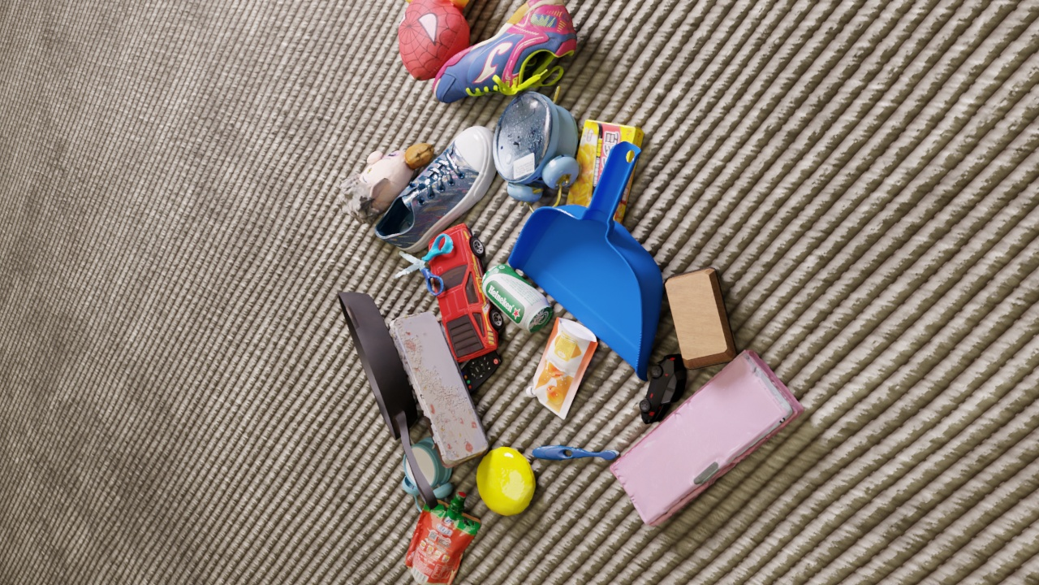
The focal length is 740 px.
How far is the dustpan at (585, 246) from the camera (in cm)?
87.9
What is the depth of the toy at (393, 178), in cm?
111.3
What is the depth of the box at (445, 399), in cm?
106.0
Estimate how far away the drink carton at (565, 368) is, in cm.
97.7
